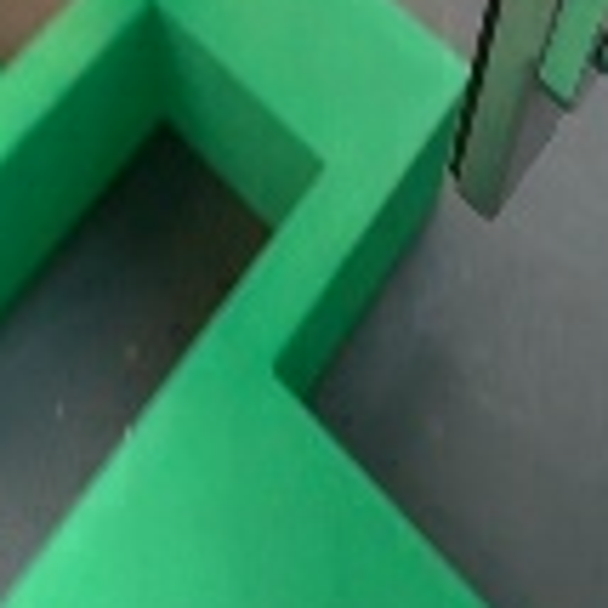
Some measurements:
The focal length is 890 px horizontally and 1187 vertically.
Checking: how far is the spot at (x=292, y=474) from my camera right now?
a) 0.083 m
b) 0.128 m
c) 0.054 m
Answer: b)
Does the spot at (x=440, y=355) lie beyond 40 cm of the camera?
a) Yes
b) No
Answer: b)
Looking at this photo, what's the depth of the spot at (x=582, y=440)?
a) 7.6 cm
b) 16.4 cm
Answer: b)
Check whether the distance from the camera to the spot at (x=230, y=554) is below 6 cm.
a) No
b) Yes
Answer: a)
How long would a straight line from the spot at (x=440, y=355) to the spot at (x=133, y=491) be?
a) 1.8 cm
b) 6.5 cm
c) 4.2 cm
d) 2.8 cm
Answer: b)
